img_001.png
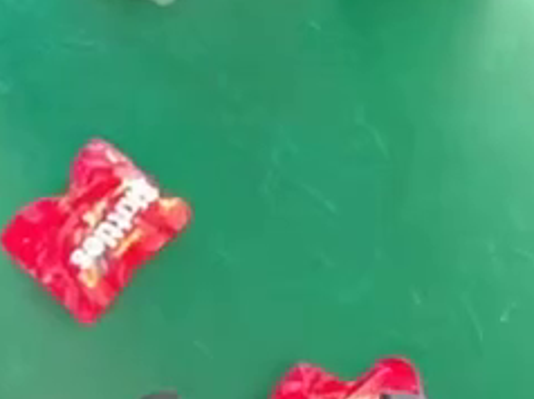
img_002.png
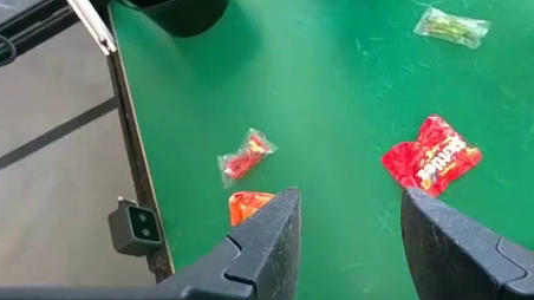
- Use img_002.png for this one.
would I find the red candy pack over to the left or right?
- right
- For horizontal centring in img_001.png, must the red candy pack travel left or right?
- right
